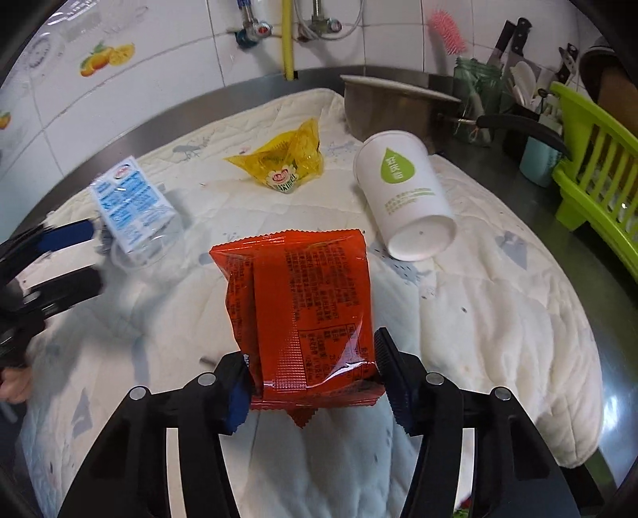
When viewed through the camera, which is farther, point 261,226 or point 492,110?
point 492,110

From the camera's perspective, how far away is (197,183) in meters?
0.30

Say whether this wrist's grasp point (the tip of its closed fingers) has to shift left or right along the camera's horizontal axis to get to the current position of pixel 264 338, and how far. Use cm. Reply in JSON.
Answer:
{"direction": "left", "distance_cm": 2.1}

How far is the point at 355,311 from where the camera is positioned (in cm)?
9.7

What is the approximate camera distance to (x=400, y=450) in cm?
9.5

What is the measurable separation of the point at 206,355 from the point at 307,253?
0.321ft

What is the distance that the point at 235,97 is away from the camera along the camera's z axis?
1.050ft

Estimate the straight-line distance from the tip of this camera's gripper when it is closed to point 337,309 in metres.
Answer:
0.04

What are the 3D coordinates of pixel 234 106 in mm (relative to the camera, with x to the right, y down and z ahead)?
(-142, -278, 330)

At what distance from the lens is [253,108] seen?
34.8 centimetres

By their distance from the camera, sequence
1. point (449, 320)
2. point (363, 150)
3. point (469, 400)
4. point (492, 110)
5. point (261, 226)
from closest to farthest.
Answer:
point (469, 400)
point (449, 320)
point (363, 150)
point (261, 226)
point (492, 110)

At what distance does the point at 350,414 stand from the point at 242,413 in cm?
6.0

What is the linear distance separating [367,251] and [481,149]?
1.196 feet

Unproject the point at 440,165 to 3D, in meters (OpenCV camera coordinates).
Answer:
(0.161, -0.138, 0.273)

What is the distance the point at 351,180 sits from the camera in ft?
0.83

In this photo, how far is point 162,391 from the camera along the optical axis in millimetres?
125

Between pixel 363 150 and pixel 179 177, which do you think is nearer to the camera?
pixel 363 150

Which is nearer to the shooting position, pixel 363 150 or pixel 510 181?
pixel 363 150

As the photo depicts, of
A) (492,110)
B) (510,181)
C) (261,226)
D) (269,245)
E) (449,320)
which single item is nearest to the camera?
(269,245)

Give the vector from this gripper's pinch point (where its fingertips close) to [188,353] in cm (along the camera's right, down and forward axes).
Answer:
(-8.9, 1.9, 1.4)

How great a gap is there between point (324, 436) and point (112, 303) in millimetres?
223

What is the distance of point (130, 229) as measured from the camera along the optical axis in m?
0.17

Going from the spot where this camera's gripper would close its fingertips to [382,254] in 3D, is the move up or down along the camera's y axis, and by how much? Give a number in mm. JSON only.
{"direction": "up", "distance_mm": 49}

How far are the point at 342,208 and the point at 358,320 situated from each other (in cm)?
14.8

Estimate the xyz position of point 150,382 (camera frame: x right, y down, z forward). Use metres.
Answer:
(-0.117, 0.078, 0.129)

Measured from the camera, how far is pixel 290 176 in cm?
23.4

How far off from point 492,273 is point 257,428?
0.19 metres
